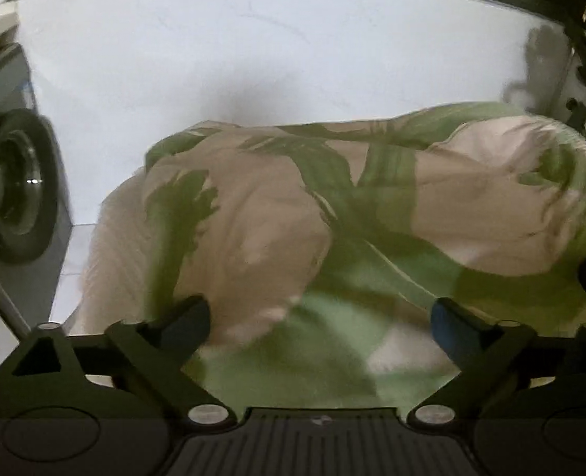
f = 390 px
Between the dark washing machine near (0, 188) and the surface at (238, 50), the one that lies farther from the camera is the surface at (238, 50).
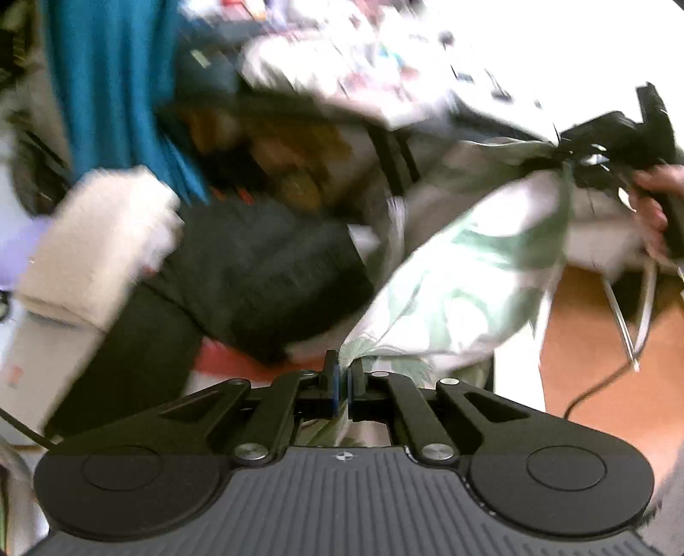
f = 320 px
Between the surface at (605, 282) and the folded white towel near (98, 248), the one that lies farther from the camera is the surface at (605, 282).
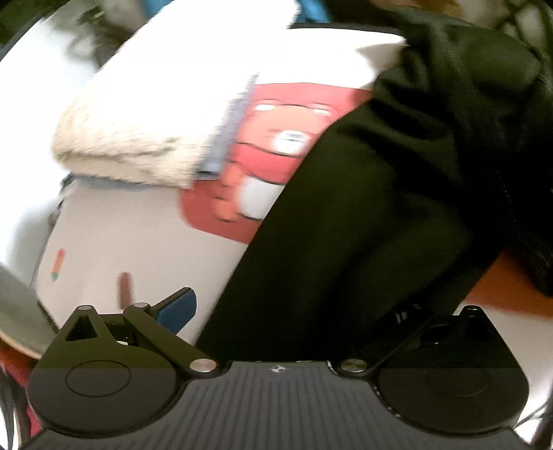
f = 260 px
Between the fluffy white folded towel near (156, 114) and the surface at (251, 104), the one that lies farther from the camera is the surface at (251, 104).
